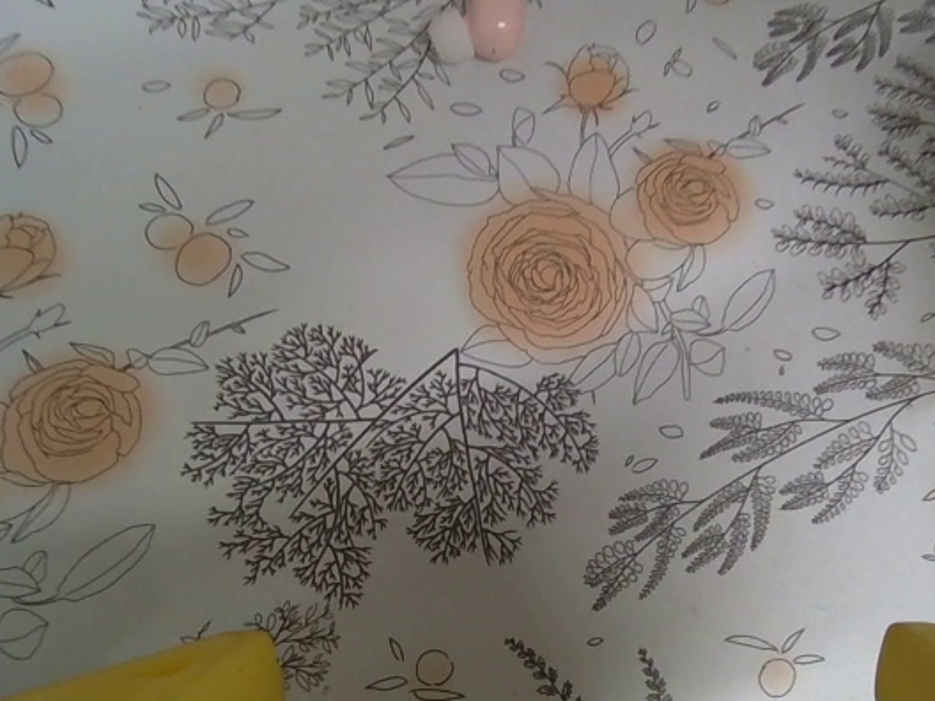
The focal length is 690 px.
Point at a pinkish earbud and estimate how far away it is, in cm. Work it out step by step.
Pixel: (491, 29)
Opposite edges: (431, 22), (523, 22)
Size in the image = 523 - 431 = 92 px
Actual size ≈ 2.3 cm
Depth = focal length × actual size / size in the image = 690 × 2.3 / 92 = 17.2 cm
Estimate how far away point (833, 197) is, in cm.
18.0
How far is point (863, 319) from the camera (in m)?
0.173
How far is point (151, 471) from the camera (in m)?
0.141
